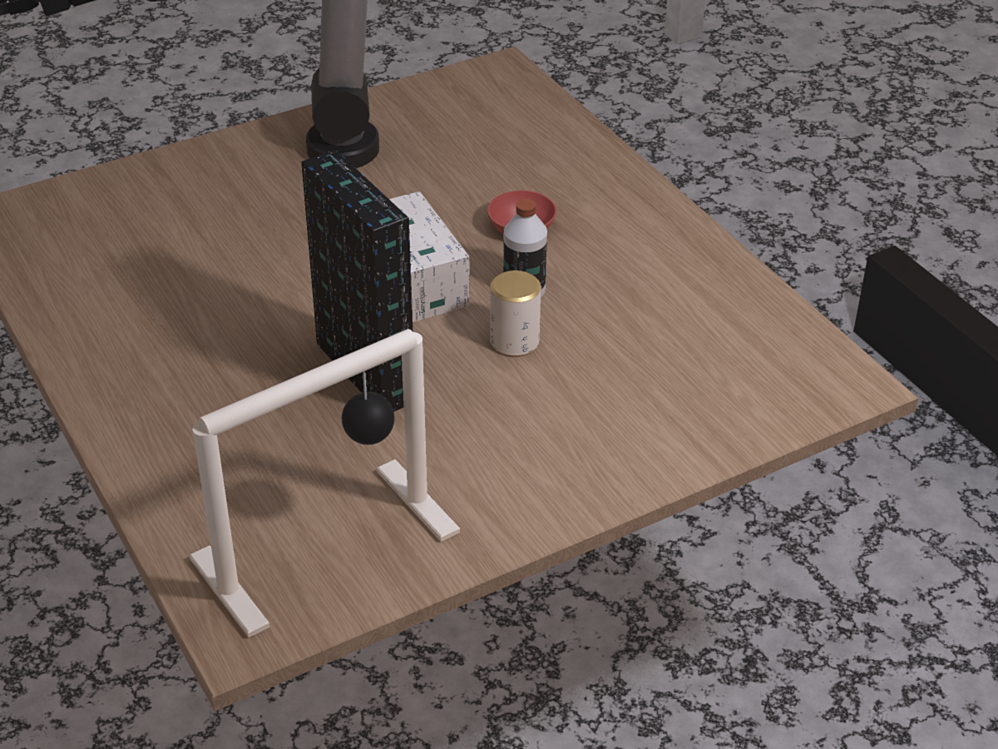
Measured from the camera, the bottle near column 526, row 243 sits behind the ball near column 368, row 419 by 44 cm.
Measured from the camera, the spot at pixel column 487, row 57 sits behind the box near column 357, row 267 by 89 cm.
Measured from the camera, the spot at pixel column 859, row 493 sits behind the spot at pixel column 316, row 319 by 113 cm.
